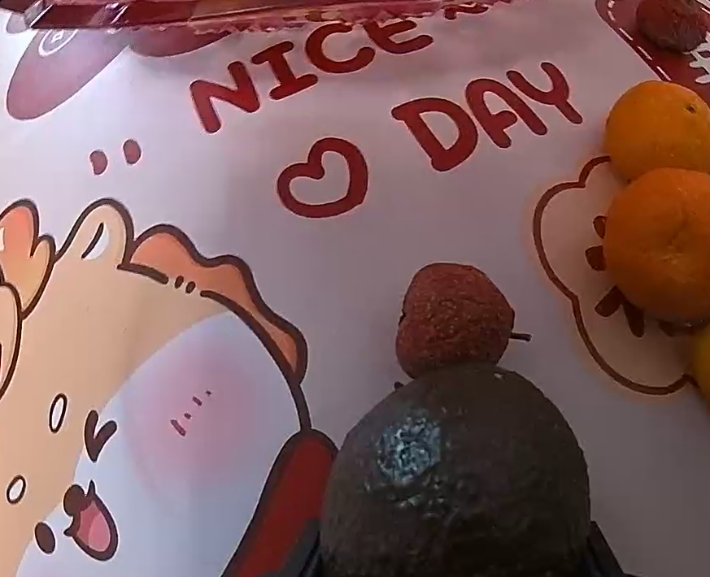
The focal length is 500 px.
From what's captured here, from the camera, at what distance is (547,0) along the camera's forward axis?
19.4cm

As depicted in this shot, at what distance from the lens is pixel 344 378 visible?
13.7 centimetres

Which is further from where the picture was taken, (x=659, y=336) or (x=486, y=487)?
(x=659, y=336)

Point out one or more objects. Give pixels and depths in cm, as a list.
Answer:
- small red bumpy lychee (451,320): 11.3 cm
- counter (365,261): 14.9 cm

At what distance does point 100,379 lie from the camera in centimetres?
14.3

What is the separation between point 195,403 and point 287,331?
34 mm

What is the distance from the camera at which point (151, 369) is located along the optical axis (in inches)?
5.60

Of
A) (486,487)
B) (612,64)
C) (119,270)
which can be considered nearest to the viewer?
(486,487)

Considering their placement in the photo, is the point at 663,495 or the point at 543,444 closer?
the point at 543,444

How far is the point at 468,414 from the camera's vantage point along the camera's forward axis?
0.281ft

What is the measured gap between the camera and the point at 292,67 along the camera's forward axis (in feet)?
0.593

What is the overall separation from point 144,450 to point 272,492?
0.137 ft

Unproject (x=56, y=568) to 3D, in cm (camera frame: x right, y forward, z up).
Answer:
(-10.2, 12.3, -8.0)

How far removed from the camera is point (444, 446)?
8.2 centimetres

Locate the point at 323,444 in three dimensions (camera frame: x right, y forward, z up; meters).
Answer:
(-0.009, 0.131, -0.042)

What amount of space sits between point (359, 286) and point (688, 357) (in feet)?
0.349

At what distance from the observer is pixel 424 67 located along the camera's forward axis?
177mm

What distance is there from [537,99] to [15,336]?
0.206 meters
